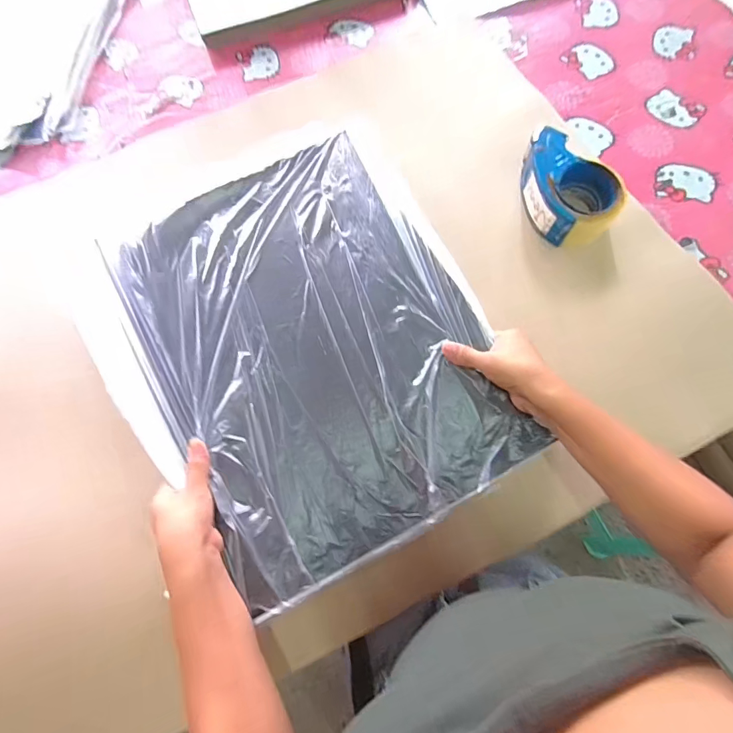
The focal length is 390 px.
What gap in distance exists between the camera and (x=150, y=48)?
0.706m

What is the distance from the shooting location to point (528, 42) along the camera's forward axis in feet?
2.223

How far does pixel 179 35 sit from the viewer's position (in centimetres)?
71.4

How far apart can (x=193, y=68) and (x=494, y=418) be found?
2.545ft

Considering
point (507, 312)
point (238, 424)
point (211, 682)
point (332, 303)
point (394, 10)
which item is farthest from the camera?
point (394, 10)

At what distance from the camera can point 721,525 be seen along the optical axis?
297mm

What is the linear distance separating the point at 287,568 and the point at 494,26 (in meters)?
0.907

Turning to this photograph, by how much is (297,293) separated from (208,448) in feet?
0.685

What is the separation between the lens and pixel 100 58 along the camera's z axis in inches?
27.31

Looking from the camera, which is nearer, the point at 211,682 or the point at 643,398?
the point at 211,682

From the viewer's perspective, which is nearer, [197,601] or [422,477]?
[197,601]

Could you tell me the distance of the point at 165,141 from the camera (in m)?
0.619

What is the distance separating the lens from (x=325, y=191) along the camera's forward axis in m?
0.533

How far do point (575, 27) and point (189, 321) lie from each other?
0.824 meters

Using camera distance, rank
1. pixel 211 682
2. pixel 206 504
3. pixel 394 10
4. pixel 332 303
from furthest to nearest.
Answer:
pixel 394 10 → pixel 332 303 → pixel 206 504 → pixel 211 682

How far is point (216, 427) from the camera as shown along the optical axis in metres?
0.429

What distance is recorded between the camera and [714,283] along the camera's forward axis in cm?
50.7

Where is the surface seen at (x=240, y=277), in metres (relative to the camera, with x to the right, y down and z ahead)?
(-0.160, -0.113, 0.498)

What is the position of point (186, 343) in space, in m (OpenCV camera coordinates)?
(-0.214, -0.027, 0.466)

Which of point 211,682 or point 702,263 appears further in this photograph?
point 702,263

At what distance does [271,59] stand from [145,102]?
230 millimetres

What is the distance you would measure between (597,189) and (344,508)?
522mm

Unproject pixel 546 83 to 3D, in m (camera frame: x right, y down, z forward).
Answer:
(0.301, -0.471, 0.652)
